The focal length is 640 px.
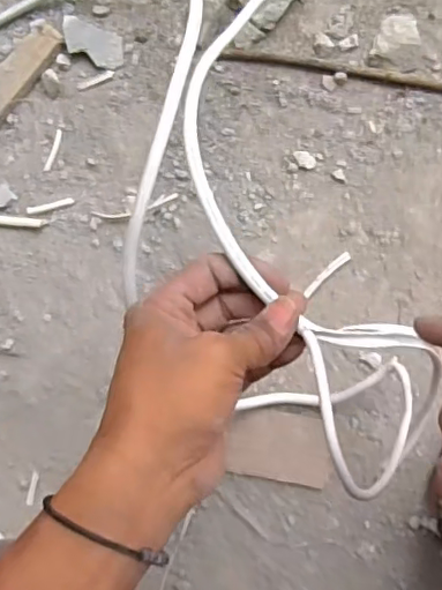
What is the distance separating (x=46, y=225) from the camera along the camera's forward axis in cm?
58.5

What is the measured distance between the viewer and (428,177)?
1.722 ft

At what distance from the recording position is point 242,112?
54.8 centimetres

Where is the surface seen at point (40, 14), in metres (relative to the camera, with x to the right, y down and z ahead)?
(-0.163, -0.253, 0.563)

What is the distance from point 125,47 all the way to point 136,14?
32 mm

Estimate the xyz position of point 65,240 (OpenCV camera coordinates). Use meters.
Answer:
(-0.138, -0.050, 0.585)

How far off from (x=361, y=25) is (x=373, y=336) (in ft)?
0.967

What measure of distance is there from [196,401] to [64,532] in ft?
0.253

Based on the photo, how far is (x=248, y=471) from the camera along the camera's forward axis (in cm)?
57.3

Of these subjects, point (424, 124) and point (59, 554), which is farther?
point (424, 124)

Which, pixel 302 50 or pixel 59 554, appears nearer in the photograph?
pixel 59 554

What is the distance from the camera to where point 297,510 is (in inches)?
22.68

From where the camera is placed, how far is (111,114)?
56.2 centimetres

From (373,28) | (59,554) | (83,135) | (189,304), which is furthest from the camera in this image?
(83,135)

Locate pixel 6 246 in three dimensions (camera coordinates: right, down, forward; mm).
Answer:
(-191, -46, 593)

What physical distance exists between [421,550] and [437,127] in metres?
0.350

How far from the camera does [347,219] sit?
0.541m

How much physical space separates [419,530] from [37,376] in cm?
35.1

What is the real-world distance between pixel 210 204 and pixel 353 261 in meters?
0.216

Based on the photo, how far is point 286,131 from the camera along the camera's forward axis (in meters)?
0.543

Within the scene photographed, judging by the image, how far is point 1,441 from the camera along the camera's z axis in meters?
0.611

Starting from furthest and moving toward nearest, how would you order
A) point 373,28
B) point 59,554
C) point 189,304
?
point 373,28 > point 189,304 > point 59,554

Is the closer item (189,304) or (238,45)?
(189,304)
